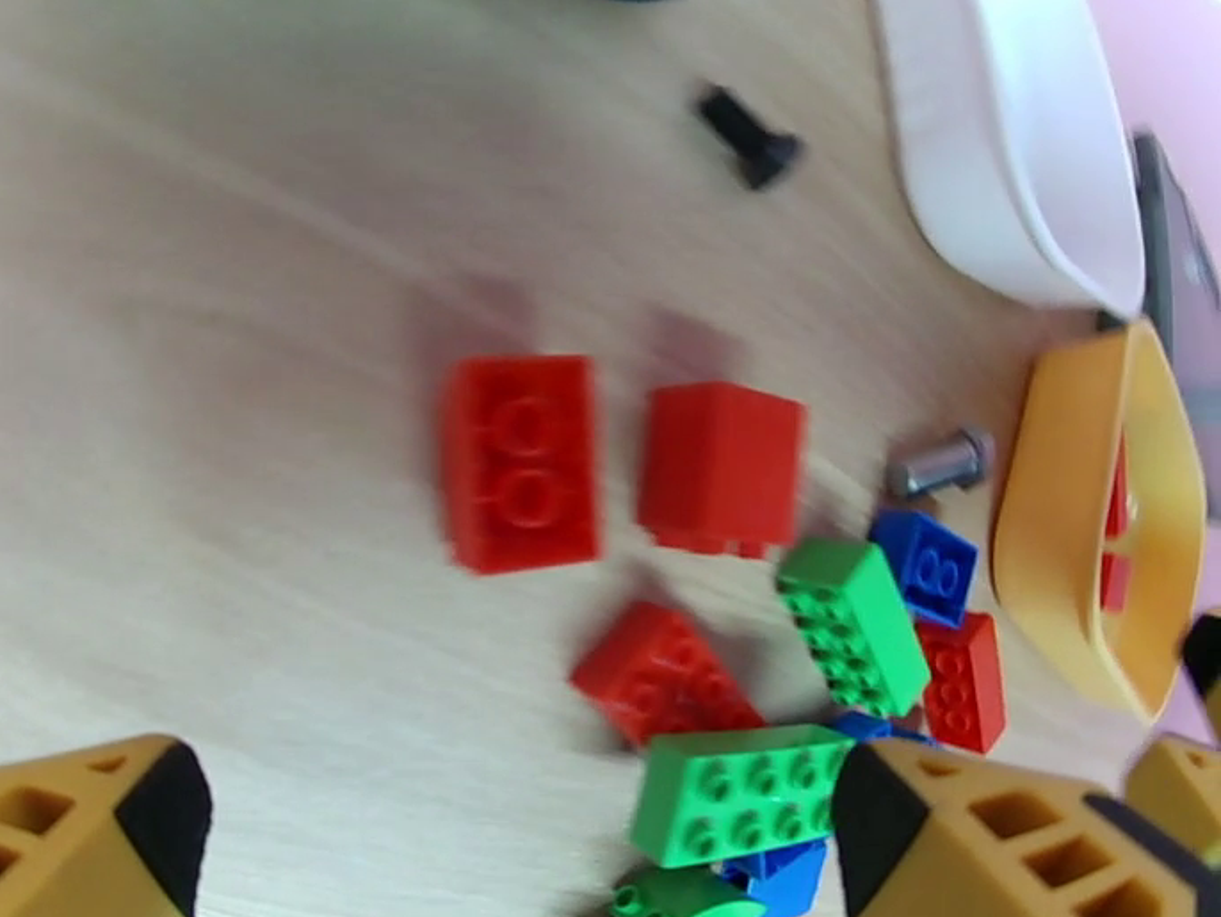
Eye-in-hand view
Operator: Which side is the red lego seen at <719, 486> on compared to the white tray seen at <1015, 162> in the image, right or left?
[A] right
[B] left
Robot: B
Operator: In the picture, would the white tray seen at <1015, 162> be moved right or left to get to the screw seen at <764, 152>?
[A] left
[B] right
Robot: A
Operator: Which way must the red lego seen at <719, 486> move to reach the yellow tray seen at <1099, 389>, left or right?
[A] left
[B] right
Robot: B
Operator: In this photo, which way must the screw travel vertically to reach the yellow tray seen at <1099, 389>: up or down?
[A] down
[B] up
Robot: A
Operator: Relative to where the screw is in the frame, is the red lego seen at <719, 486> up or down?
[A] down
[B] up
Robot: A
